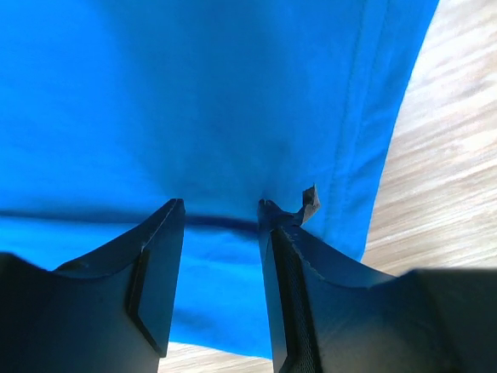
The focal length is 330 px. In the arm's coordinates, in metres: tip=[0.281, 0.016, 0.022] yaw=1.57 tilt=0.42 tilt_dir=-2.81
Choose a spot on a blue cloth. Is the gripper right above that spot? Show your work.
Blue cloth: at (119, 88)
Going straight down, the gripper lands at: (221, 201)
Offset right in the image: about -0.042 m
Offset up in the image: about 0.051 m
Image right, in the arm's axes = (cos(yaw), sin(yaw)) = (cos(1.57), sin(1.57)) = (0.001, 1.000)
Image up, in the arm's axes = (-sin(yaw), cos(yaw)) = (-1.000, 0.001)
Move = offset right * image right + offset up * image up = -0.042 * (0.001, 1.000) + 0.051 * (-1.000, 0.001) = (-0.051, -0.042) m
New position = tip + move = (0.281, 0.016) + (-0.051, -0.042) = (0.230, -0.026) m
Distance to move = sqrt((-0.051)^2 + (-0.042)^2) = 0.066 m
Lined up (within 0.02 m)? 0.066 >= 0.02, so no
